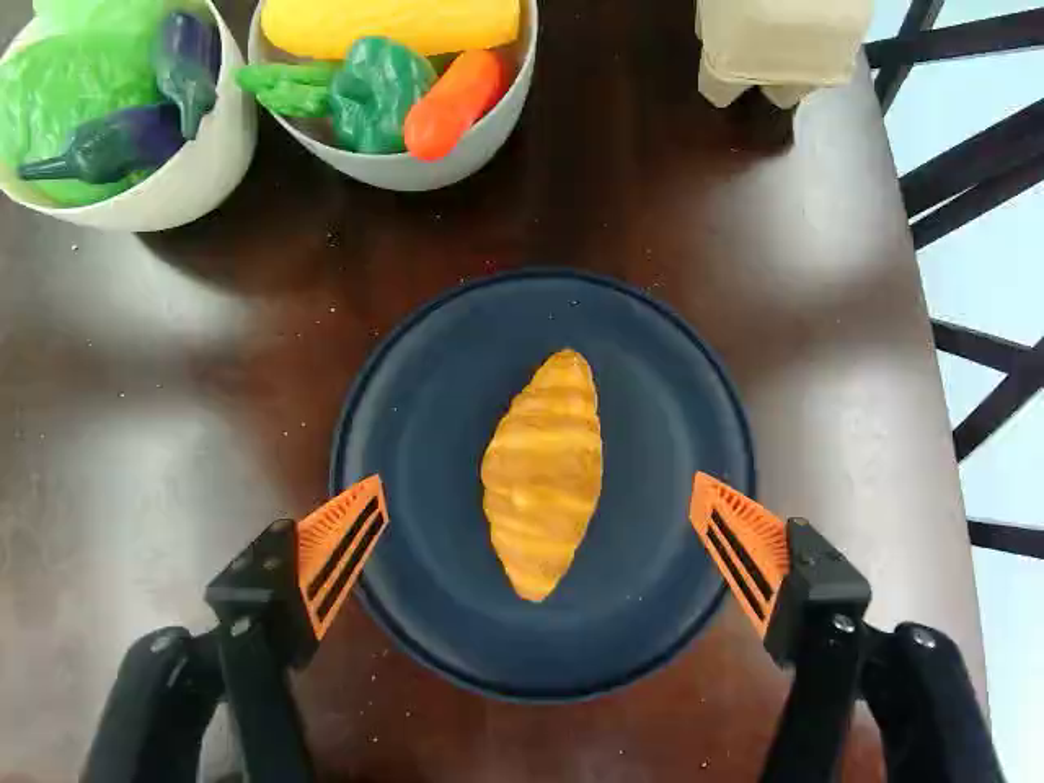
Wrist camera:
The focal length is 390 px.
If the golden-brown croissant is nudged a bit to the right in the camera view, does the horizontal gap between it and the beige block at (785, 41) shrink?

yes

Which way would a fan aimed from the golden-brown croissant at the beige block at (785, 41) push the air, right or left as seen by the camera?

right

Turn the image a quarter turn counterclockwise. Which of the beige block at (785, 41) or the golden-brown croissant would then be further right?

the golden-brown croissant

